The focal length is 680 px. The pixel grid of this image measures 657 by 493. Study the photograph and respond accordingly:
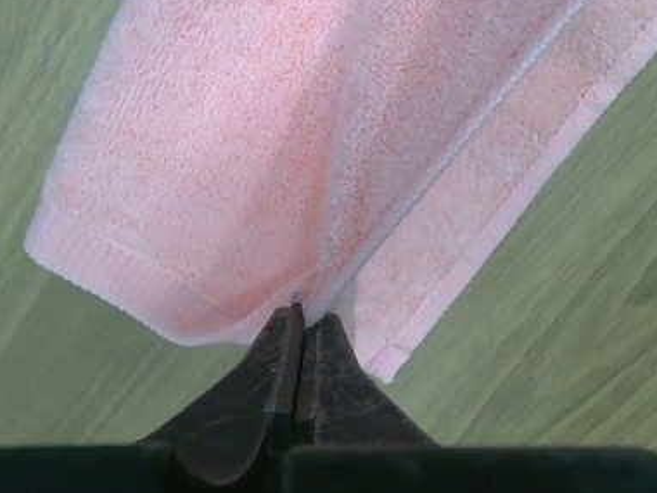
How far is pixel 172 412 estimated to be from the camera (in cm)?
23.3

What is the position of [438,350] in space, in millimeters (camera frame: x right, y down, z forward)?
(36, 34, 220)

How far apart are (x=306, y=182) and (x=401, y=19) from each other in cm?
5.2

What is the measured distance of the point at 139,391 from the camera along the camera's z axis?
0.231m

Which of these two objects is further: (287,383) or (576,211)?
(576,211)

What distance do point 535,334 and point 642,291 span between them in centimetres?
3.5

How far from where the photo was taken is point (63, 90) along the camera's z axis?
0.192 metres

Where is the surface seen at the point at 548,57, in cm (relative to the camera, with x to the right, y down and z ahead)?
(5.9, -5.1, 18.1)

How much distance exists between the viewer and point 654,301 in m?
0.210

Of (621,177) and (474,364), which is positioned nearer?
(621,177)

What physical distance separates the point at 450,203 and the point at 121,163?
96mm

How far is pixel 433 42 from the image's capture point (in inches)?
6.86

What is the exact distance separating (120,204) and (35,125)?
0.108 ft

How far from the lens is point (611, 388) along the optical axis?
223 mm

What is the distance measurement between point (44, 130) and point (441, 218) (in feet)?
0.390

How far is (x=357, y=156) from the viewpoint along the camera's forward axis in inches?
7.46

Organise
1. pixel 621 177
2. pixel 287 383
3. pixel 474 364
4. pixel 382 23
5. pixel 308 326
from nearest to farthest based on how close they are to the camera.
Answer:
pixel 287 383 < pixel 308 326 < pixel 382 23 < pixel 621 177 < pixel 474 364

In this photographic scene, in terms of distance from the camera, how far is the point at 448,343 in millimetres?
219

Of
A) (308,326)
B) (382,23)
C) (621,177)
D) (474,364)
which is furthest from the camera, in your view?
(474,364)

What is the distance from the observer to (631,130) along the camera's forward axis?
0.190 metres

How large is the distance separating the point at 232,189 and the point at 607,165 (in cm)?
10.9

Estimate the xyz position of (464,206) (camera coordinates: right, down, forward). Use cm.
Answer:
(4.0, -1.2, 19.9)

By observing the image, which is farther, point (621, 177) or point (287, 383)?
point (621, 177)
